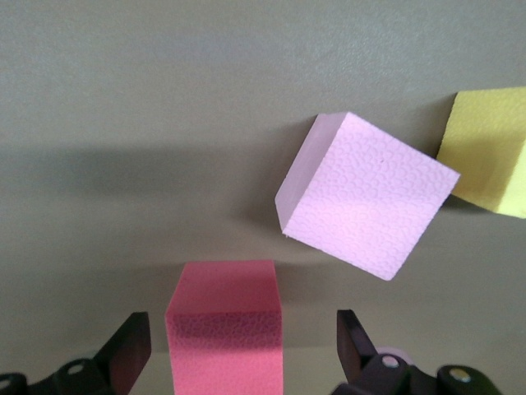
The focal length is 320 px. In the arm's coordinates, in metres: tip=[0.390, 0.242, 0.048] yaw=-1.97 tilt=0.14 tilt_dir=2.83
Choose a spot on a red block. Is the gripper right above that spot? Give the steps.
Red block: pixel (223, 325)
Going straight down, the gripper lands at: (244, 314)
Offset right in the picture ≈ -0.010 m
Offset up in the picture ≈ -0.003 m
Picture right, in the arm's axes = (cos(yaw), sin(yaw)) = (cos(-1.97), sin(-1.97)) = (-0.389, -0.921)
Picture up, in the arm's axes = (-sin(yaw), cos(yaw)) = (0.921, -0.389)
Move = offset right * picture right + offset up * picture up = -0.010 * (-0.389, -0.921) + (-0.003) * (0.921, -0.389) = (0.001, 0.010) m
New position = tip + move = (0.390, 0.242) + (0.001, 0.010) = (0.391, 0.252) m
Distance to move = sqrt(0.001^2 + 0.010^2) = 0.010 m
Lined up (within 0.02 m)? 0.010 < 0.02, so yes
